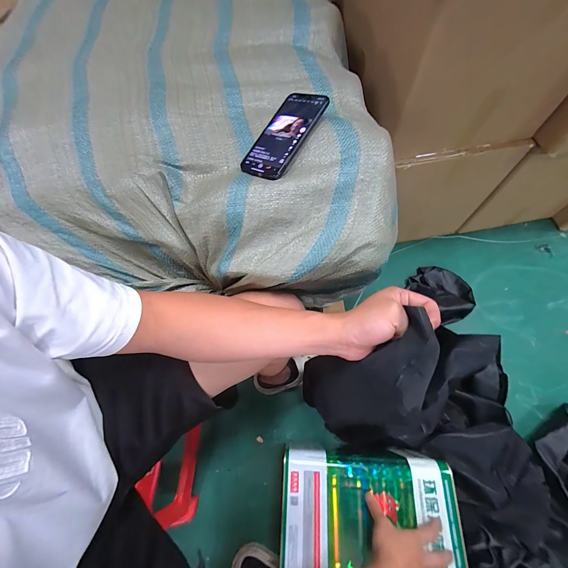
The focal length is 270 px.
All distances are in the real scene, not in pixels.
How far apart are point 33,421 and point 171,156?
15.06 inches

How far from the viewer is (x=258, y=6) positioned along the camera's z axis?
0.54 meters

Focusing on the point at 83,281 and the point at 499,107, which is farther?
the point at 499,107

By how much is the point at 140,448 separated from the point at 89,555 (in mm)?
128

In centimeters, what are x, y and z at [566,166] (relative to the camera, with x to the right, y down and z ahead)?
(78.2, -32.4, 73.9)

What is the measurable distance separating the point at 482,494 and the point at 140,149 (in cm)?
103.2

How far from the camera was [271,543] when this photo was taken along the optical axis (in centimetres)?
67.2

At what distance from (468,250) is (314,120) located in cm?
90.7

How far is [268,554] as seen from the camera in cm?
65.0

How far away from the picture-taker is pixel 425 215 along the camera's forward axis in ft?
3.01

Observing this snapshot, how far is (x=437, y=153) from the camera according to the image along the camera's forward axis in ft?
2.24

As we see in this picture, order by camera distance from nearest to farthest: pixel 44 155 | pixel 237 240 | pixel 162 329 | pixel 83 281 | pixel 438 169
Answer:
pixel 83 281 < pixel 162 329 < pixel 237 240 < pixel 44 155 < pixel 438 169

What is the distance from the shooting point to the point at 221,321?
1.116 feet

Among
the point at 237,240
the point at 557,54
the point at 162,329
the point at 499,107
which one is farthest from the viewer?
the point at 499,107

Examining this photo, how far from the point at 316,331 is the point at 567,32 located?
2.342 ft

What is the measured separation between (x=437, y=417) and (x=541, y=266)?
736 millimetres

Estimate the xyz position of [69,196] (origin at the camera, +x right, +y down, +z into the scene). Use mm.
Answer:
(-357, -145, 445)

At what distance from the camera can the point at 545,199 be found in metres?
0.87

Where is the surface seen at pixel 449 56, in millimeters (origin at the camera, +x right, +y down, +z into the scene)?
(307, -423, 496)

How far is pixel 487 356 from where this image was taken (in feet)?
2.30

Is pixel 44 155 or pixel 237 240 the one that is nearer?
pixel 237 240

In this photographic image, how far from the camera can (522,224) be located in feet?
3.47

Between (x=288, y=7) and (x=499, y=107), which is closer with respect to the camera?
(x=288, y=7)
